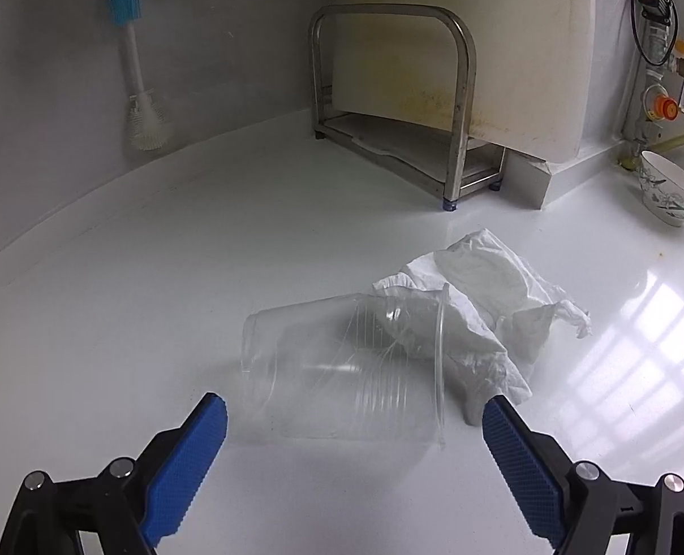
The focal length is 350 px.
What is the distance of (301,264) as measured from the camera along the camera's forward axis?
0.24m

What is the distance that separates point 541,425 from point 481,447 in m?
0.04

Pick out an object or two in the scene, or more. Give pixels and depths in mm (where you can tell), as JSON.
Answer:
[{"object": "white counter", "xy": [129, 292], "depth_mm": 229}, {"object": "clear plastic cup", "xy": [344, 371]}, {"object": "steel rack", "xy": [395, 94], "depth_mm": 280}, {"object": "patterned bowl", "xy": [675, 190]}, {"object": "crumpled white tissue", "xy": [491, 286], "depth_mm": 187}]

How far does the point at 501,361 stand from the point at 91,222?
392mm

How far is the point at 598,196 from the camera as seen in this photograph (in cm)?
31.5

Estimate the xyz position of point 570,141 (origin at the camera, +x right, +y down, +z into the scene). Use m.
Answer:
(0.148, -0.093, 0.179)

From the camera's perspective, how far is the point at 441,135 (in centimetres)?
31.0

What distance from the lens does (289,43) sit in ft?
1.06

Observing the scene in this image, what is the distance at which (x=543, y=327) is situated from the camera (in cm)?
16.7

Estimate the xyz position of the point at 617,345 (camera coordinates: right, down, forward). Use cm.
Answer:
(18.5, 4.2, 17.6)

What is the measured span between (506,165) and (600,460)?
269 millimetres

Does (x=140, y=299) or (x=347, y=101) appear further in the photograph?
(x=347, y=101)

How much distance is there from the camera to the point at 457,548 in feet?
0.36

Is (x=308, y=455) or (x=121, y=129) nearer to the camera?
(x=308, y=455)

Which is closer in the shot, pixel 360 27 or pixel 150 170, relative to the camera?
pixel 360 27

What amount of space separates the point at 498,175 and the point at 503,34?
0.15 meters

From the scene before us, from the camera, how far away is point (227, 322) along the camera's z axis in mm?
206

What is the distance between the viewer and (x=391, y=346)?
18.7 centimetres
